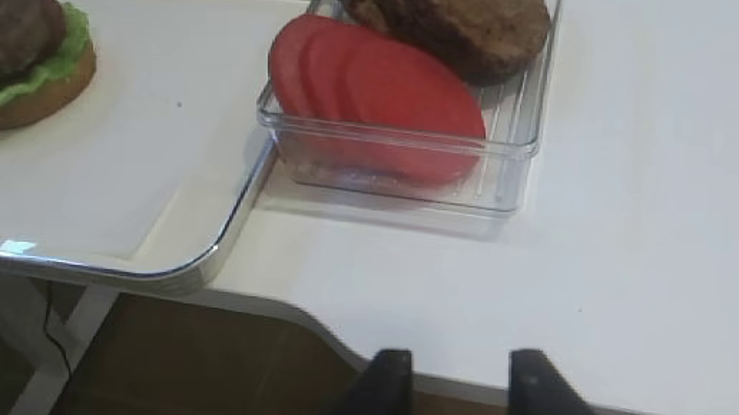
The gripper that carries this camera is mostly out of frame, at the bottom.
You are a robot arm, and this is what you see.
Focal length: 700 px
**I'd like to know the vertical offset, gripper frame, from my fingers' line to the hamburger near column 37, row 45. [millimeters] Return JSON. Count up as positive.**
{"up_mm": 35}

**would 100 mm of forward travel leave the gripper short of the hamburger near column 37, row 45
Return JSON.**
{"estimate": true}

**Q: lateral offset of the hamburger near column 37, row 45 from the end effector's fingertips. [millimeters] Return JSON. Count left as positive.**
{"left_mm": 223}

